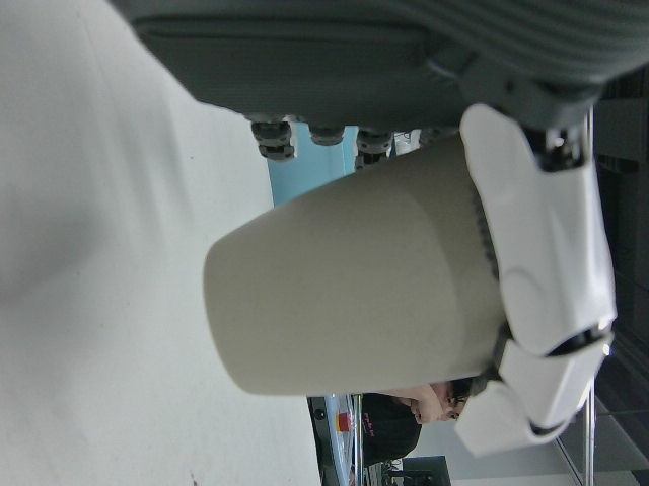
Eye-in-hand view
Distance of the cup @ (355, 284) relative to the spot at pixel (366, 83)? Answer: about 4.6 centimeters
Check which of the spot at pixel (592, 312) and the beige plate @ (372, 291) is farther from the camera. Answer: not visible
